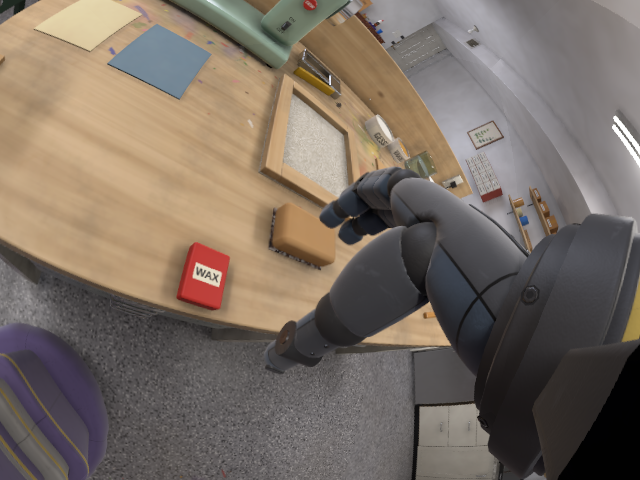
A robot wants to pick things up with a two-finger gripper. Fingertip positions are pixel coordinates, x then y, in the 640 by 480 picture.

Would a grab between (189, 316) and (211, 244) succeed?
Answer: Yes

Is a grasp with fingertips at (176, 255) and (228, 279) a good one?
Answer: Yes

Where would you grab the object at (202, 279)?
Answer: [[172, 267], [227, 287]]

